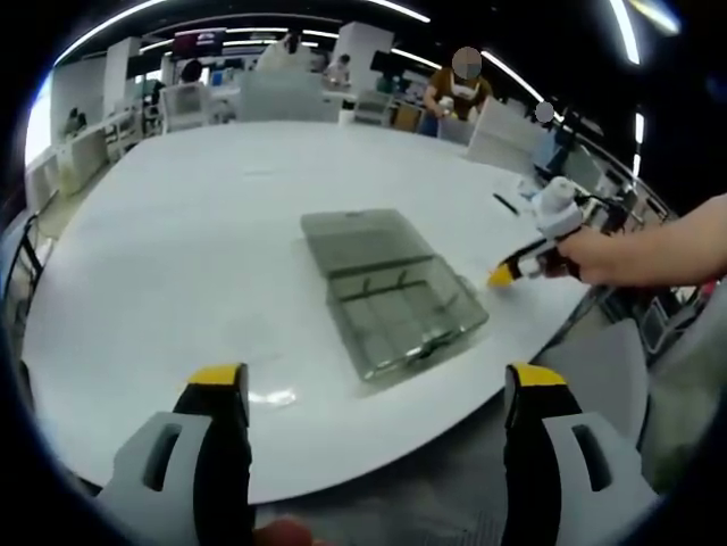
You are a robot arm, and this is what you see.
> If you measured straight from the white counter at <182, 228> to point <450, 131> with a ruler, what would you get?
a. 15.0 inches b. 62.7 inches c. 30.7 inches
b
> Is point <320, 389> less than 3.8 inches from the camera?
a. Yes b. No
b
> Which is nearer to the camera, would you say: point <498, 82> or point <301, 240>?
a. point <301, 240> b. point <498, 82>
a
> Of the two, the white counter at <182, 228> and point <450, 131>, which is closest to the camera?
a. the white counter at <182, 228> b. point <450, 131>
a
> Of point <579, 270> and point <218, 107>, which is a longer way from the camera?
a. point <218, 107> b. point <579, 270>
a
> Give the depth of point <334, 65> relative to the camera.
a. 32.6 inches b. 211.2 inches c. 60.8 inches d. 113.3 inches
d
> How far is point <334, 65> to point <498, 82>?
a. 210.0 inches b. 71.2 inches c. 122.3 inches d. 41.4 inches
c
